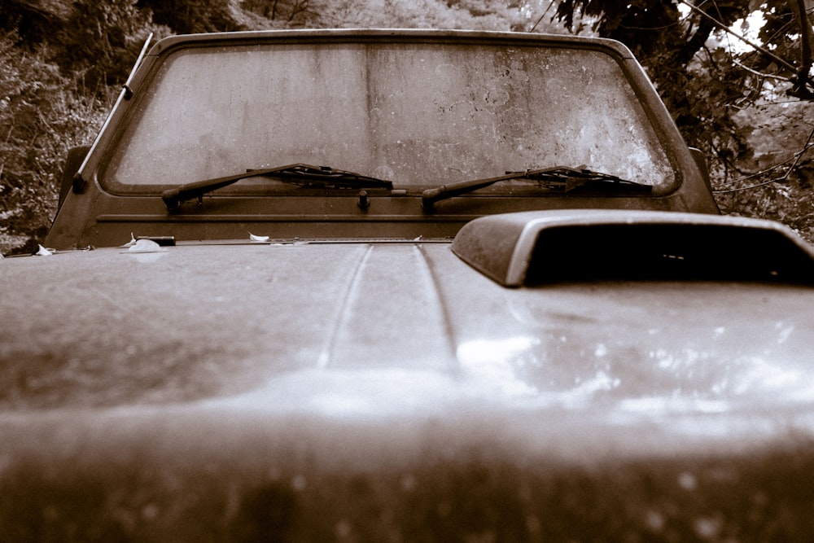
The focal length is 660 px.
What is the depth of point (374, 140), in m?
1.292
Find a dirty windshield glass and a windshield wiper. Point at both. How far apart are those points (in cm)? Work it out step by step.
Dirty windshield glass: at (387, 112), depth ≈ 131.8 cm
Windshield wiper: at (278, 173), depth ≈ 124.8 cm
Gap across the image ≈ 24.1 cm
Depth gap = 131.8 - 124.8 = 7.0 cm
Distance = sqrt(gap across the image^2 + depth gap^2) = sqrt(24.1^2 + 7.0^2) = 25.1 cm
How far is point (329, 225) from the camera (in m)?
1.247
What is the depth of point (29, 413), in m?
0.538
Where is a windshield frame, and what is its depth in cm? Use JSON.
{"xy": [365, 38], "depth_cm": 139.6}
